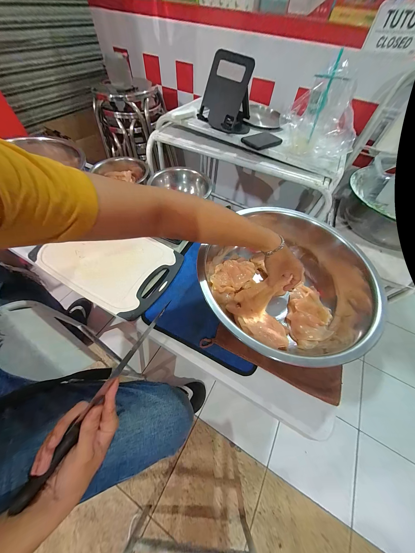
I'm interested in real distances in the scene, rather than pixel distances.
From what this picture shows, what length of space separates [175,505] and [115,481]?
1.778 feet

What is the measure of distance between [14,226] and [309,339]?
1.580 ft

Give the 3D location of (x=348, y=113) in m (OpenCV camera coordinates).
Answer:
(0.392, -0.452, 0.494)

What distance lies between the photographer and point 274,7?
0.637m

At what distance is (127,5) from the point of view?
82.5 cm

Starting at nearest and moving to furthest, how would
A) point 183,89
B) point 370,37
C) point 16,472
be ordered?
point 16,472 < point 370,37 < point 183,89

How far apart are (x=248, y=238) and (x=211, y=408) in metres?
0.748

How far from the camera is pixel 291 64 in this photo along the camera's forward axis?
0.670 m

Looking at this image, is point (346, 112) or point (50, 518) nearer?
point (50, 518)

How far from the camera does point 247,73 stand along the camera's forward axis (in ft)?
1.527

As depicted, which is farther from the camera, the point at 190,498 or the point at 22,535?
the point at 190,498

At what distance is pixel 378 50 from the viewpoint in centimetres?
56.9

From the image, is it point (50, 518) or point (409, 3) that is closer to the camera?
point (50, 518)

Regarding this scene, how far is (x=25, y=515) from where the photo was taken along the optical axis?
0.219 metres

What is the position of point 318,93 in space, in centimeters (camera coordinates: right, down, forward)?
(29.3, -48.4, 47.2)

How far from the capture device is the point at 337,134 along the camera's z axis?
521mm

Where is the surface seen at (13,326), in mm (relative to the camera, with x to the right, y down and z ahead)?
(-503, 129, 463)

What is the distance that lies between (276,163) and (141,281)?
0.546 m

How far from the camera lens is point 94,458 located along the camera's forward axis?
244mm

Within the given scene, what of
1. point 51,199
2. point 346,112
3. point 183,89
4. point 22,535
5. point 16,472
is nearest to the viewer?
point 51,199

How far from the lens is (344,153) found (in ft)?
1.723

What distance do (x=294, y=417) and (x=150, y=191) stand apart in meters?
0.448

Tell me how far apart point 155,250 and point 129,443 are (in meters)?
0.418
